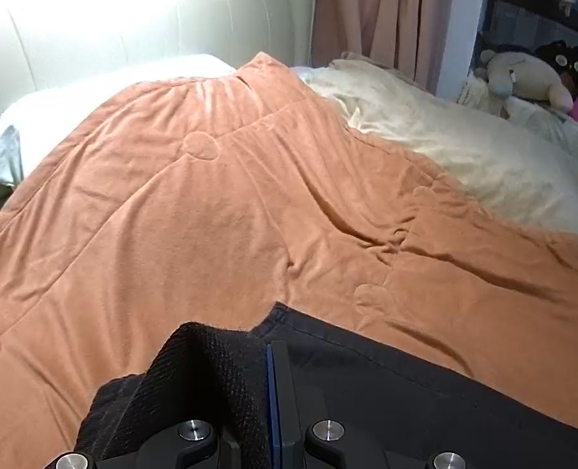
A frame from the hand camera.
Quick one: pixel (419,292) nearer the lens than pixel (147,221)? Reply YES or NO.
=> NO
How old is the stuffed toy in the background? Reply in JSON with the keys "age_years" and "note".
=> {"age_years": null, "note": "The toy's age can't be told from the photo."}
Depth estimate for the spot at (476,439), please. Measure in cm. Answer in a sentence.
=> From the viewpoint of this photo, the spot at (476,439) is 33.2 cm away.
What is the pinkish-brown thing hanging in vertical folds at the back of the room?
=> It looks like a curtain.
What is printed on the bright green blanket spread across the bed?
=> The blanket spread across the bed is orange-brown rather than bright green, and it has no visible print.
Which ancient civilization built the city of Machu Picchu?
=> Machu Picchu was built by the Inca civilization.
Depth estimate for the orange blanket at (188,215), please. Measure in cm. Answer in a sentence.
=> Relative to the camera, the orange blanket at (188,215) sits at a depth of 46.3 cm.
